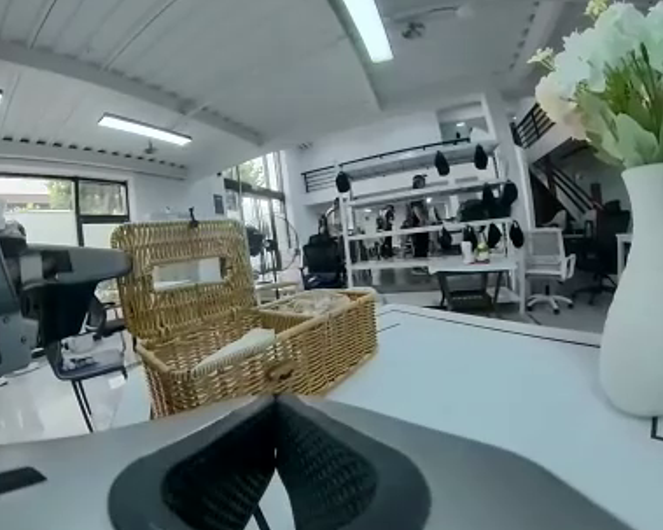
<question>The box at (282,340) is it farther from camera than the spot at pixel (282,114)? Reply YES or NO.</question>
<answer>NO</answer>
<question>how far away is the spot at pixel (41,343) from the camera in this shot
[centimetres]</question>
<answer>14.8 cm</answer>
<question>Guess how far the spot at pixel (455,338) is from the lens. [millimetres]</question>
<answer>418 mm</answer>
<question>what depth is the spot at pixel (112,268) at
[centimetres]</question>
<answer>18.6 cm</answer>
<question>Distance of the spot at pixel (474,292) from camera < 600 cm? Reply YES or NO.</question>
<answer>YES</answer>
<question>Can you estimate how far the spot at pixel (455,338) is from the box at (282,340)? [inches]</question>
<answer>12.2 in</answer>
